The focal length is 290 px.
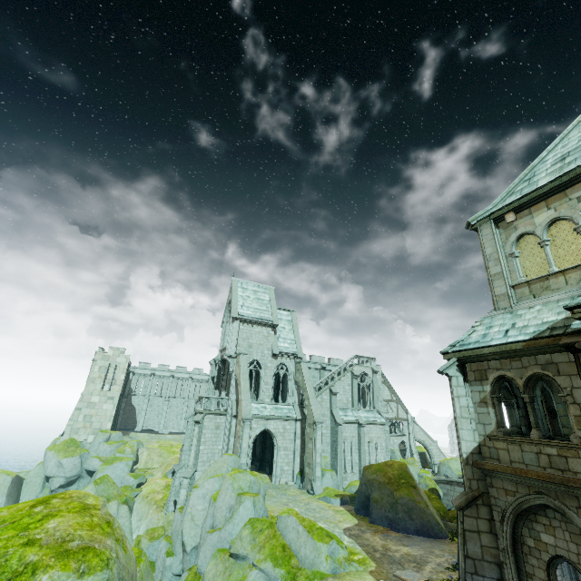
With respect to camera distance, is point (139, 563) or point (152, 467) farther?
point (152, 467)

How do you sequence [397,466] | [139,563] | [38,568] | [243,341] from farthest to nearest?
[243,341] > [397,466] > [139,563] > [38,568]

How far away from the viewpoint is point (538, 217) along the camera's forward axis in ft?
34.2

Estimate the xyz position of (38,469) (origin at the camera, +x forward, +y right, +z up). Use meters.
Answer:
(36.84, -31.95, -22.74)

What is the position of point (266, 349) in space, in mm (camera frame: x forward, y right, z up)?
(32406, -2684, -6532)

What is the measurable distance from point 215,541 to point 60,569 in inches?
747

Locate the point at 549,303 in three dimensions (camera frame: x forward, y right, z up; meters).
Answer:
(9.22, 8.22, -0.42)

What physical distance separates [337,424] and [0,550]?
3322 centimetres

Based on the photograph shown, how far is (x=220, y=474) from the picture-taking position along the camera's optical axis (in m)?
21.7

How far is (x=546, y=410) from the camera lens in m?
12.2

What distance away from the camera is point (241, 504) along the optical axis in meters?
17.2

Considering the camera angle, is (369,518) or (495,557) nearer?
(495,557)

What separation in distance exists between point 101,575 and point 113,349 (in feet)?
168

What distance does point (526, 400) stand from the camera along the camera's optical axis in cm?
871

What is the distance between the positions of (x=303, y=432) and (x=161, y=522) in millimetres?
14923

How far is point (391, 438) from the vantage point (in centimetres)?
4019

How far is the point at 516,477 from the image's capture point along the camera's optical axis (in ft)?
27.6

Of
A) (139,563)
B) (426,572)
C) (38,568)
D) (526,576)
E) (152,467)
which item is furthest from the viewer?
(152,467)

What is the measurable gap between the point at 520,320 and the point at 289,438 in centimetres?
2566

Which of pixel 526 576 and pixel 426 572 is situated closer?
pixel 526 576

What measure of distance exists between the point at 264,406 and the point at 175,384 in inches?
1472

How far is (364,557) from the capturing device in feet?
47.4

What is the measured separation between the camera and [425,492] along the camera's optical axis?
2147 centimetres
